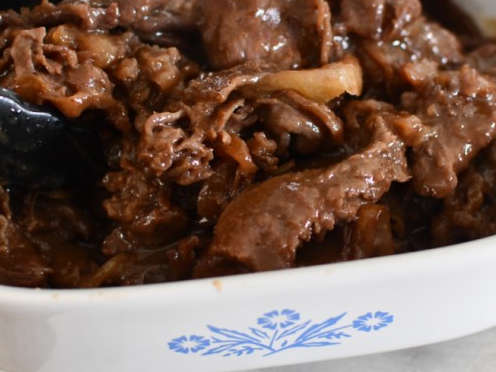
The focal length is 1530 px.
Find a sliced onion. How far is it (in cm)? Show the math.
Location: (317, 80)
Edges: (254, 85), (361, 77)
Size in pixels = sqrt((361 - 254)**2 + (85 - 77)**2) = 107 px
True size ~ 3.7 cm
Distance = focal length * true size / size in pixels = 1530 * 3.7 / 107 = 52.9 cm
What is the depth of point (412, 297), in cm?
46.3
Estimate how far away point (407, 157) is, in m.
0.517
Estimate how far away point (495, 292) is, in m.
0.475
